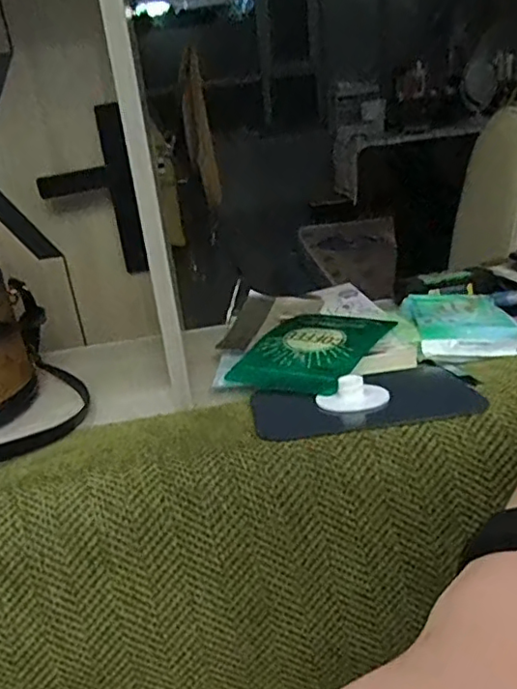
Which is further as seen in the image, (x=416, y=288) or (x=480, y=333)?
(x=416, y=288)

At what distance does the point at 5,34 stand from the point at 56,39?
0.194 feet

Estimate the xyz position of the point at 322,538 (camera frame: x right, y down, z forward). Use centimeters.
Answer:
(4.4, 13.6, 41.4)

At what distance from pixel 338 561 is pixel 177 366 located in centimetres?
23.4

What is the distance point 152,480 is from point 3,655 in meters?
0.153

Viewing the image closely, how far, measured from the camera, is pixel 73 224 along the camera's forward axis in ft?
2.609

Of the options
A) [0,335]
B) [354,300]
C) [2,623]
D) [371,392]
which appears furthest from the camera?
[354,300]

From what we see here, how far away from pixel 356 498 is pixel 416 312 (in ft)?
0.957

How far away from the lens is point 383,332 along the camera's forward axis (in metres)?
0.626

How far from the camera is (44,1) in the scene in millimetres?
703

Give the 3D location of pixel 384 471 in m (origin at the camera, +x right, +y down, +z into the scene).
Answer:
(0.088, 0.090, 0.423)

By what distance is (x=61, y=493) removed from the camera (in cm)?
41.6

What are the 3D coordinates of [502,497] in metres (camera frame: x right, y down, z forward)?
(0.172, 0.109, 0.427)

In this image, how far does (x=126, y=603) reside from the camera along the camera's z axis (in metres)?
0.397

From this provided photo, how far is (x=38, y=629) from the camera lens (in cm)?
39.0

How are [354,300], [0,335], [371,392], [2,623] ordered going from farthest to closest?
1. [354,300]
2. [0,335]
3. [371,392]
4. [2,623]

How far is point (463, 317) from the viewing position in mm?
620

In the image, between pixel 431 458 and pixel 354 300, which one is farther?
pixel 354 300

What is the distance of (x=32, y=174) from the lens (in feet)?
2.532

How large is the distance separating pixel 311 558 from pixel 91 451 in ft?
0.633

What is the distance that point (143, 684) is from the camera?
403mm

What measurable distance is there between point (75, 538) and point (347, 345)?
30.9 cm

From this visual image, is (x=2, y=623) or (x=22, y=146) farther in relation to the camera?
(x=22, y=146)
